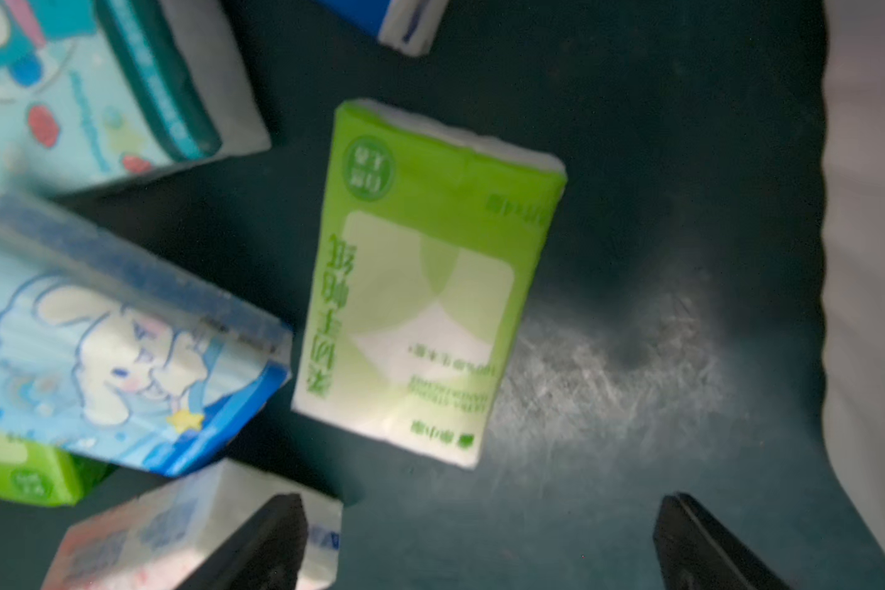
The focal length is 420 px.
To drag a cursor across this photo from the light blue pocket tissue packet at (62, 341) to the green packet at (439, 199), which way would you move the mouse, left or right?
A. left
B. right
B.
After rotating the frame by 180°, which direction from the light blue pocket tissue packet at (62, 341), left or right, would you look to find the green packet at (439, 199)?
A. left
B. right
A.
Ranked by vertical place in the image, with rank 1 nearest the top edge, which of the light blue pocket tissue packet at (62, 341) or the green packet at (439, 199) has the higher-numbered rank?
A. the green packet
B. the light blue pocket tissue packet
B.
